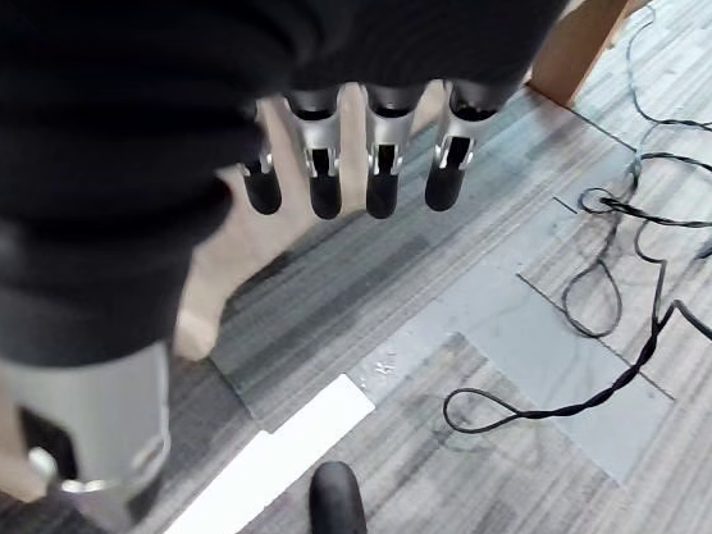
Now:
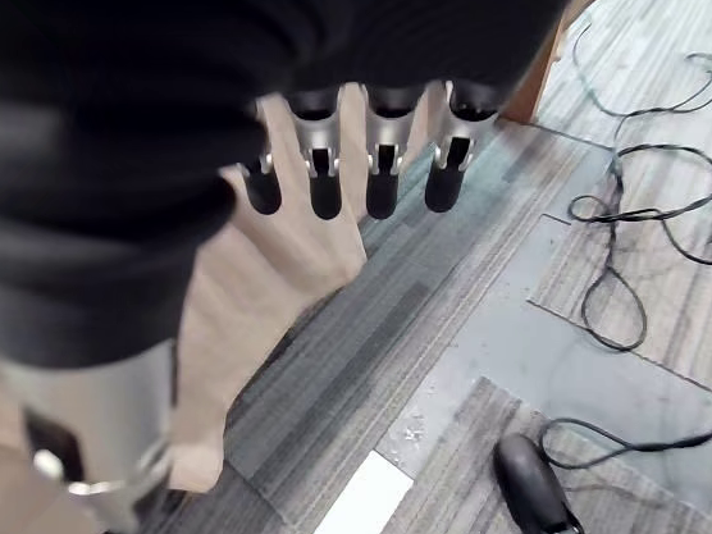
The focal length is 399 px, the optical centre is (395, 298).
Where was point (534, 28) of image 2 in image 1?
on the gripper
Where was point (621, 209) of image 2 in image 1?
on the gripper
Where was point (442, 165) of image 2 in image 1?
on the gripper
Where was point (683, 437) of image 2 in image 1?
on the gripper
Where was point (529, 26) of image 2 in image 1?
on the gripper
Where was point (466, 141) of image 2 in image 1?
on the gripper
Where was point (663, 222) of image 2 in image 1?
on the gripper
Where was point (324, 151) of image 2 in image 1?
on the gripper
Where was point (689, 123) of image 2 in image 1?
on the gripper
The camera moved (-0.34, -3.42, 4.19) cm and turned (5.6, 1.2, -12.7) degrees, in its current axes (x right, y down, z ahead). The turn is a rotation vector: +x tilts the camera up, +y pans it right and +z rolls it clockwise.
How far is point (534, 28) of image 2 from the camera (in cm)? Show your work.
Same point in image 1: it moves with the camera, so can't triangulate
Estimated depth ≈ 5.0 cm
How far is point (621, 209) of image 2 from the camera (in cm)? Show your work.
Same point in image 1: it moves with the camera, so can't triangulate
Estimated depth ≈ 5.8 cm
